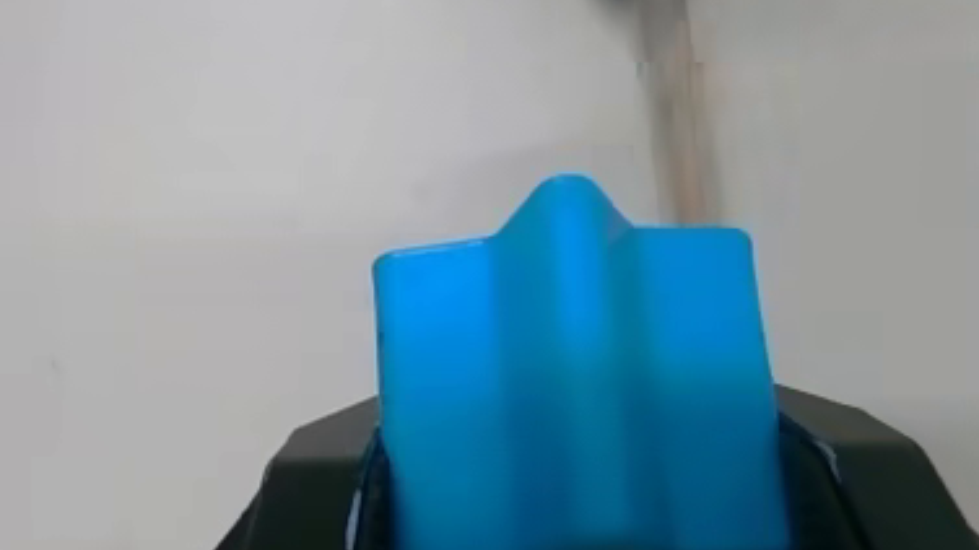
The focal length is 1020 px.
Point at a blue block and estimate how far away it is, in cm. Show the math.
Pixel: (580, 416)
Edge pixels: (382, 408), (767, 367)
Size in the image = √((767 − 382)² + (408 − 367)²) = 387 px
Physical size ≈ 3.0 cm
Depth = focal length × physical size ÷ size in the image = 1020 × 3.0 ÷ 387 = 7.9 cm
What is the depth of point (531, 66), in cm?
11.7
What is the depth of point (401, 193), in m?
0.11
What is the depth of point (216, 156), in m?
0.12
